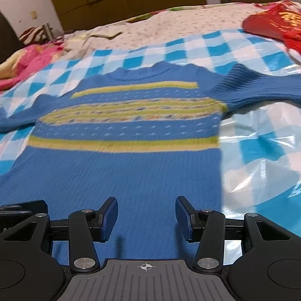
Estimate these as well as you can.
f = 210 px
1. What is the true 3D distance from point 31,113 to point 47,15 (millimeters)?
2151 millimeters
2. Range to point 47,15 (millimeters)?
1784 millimeters
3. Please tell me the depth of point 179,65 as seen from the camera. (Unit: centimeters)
42.0 centimeters
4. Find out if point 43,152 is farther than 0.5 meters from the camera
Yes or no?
no
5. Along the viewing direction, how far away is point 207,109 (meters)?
0.293 meters
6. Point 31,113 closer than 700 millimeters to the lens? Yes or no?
yes
